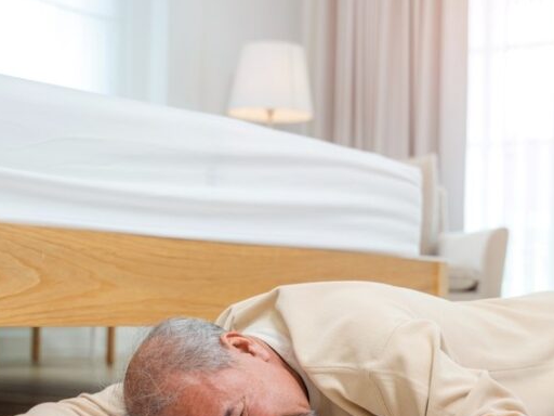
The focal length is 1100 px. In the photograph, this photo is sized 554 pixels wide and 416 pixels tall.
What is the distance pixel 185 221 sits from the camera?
7.08 ft

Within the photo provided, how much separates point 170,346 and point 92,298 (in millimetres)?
685

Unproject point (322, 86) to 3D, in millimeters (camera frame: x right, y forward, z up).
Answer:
(220, 5297, 581)

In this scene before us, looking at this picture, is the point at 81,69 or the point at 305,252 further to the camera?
the point at 81,69

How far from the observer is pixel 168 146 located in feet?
7.09

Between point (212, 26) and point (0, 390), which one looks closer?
point (0, 390)

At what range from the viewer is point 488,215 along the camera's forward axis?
15.8 ft

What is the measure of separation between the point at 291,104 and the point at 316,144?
221 cm

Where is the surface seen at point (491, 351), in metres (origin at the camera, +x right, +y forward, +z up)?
(0.30, 1.50, -0.20)

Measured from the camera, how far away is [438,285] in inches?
109

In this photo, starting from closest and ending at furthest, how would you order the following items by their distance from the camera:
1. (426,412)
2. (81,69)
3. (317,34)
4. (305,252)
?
(426,412)
(305,252)
(81,69)
(317,34)

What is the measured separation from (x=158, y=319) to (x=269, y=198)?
387 mm

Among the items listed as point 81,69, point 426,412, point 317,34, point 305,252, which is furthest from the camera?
point 317,34

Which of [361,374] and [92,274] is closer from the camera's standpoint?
[361,374]

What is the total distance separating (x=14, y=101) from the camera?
75.8 inches

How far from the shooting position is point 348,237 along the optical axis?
2497mm

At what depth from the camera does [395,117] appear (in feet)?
16.7

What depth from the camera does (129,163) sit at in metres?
2.09

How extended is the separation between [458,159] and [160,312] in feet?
9.94

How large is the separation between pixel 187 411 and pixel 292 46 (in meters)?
3.56

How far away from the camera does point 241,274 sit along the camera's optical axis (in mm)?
2238

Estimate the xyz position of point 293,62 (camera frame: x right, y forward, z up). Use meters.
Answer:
(0.07, 4.66, 0.61)

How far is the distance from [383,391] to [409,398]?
3 centimetres
